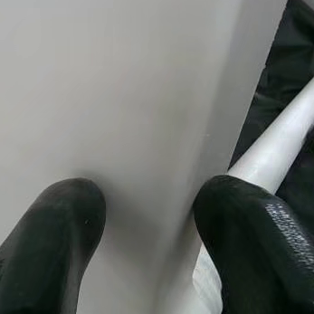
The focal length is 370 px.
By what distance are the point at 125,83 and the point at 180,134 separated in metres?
0.017

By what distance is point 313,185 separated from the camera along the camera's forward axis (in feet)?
0.926

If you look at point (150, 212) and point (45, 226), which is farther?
point (150, 212)

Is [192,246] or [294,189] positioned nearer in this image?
[192,246]

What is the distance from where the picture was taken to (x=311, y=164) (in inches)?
11.84

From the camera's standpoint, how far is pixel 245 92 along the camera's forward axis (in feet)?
0.290

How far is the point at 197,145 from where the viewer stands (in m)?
0.084

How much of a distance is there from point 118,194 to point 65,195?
0.076 ft

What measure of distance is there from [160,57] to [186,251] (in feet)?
0.192

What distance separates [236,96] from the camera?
0.085 m

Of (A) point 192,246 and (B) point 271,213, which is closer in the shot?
(B) point 271,213

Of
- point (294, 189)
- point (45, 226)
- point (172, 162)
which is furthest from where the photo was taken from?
point (294, 189)

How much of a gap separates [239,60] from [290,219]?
0.033 m

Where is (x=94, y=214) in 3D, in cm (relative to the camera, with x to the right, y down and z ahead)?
(-1.4, 1.3, 8.0)

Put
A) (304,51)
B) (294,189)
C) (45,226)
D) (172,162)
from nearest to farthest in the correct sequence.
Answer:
(45,226)
(172,162)
(294,189)
(304,51)

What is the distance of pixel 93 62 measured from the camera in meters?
0.084

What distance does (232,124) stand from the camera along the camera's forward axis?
0.092m

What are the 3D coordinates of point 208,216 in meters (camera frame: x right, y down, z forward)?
(0.012, 0.014, 0.085)

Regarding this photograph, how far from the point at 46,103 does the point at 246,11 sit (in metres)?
0.053

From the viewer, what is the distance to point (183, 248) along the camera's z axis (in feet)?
0.349

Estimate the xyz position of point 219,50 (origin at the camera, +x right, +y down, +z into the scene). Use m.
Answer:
(0.012, -0.020, 0.072)

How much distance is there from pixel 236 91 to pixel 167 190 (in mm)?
28

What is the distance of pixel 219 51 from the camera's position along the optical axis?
2.85 inches
